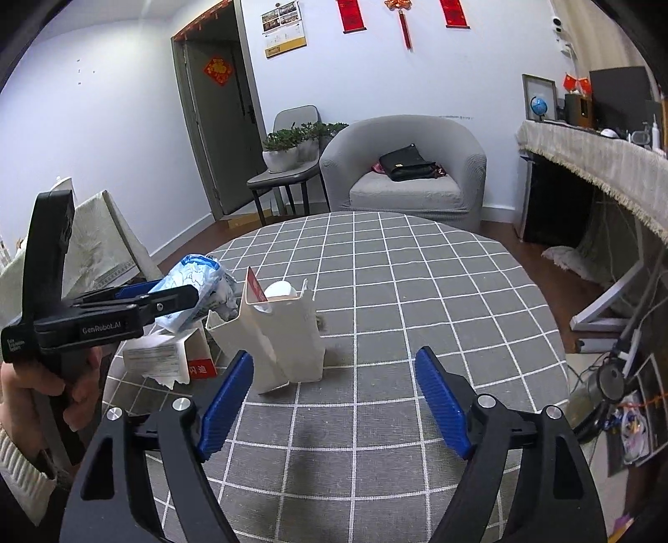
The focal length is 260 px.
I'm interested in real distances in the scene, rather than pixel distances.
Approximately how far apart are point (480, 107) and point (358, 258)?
1.494m

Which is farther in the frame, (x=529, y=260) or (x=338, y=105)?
(x=338, y=105)

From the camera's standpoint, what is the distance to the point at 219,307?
0.222 metres

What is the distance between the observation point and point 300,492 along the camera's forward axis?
110mm

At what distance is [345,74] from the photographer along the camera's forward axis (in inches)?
47.84

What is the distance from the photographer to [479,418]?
0.065 meters

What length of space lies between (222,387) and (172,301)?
0.107 metres

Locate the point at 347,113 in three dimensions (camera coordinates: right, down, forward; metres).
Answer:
(0.090, -1.072, 1.378)

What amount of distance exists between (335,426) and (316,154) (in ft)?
5.228

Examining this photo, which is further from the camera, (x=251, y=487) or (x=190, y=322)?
(x=190, y=322)

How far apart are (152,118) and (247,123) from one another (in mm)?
1182

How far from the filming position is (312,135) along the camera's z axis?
134.9cm

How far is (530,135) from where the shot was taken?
900 mm

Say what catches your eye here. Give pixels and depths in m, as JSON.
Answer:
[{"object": "grey check tablecloth", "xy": [418, 293], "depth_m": 0.236}, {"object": "red label", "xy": [202, 369], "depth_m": 0.187}, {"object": "white carton", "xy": [288, 334], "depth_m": 0.149}]

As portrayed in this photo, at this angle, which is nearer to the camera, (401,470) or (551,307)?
(401,470)

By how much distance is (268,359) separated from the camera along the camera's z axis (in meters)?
0.154

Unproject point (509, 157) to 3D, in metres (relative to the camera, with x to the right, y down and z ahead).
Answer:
(1.072, -0.756, 1.152)

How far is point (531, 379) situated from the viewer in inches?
5.22
